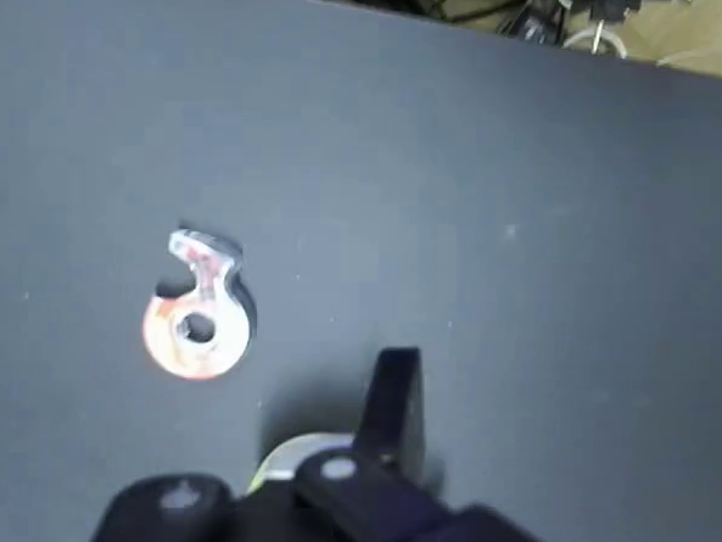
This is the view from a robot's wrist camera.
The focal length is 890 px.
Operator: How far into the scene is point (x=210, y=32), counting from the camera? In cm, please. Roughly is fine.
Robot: 55
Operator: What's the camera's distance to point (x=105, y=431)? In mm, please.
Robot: 615
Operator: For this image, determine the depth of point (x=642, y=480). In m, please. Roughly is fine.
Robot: 0.59
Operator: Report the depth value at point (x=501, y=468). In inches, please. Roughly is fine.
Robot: 24
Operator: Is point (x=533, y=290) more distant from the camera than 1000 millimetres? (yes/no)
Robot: No.
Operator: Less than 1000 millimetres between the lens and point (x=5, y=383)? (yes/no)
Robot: Yes.
